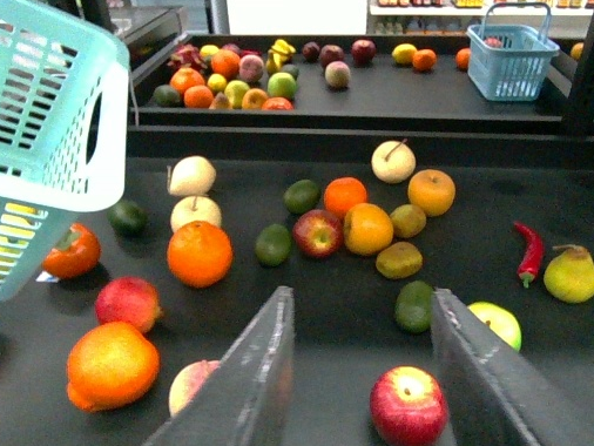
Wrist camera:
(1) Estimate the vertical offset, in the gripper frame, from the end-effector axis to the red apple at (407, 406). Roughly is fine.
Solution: It's 14in down.
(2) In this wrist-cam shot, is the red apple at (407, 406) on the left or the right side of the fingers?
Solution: From what I can see, right.
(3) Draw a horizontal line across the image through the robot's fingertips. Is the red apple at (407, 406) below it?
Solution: Yes.
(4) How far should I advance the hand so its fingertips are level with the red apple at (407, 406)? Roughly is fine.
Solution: About 9in, forward only.
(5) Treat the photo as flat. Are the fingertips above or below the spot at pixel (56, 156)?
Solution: In the photo, the fingertips are below the spot at pixel (56, 156).
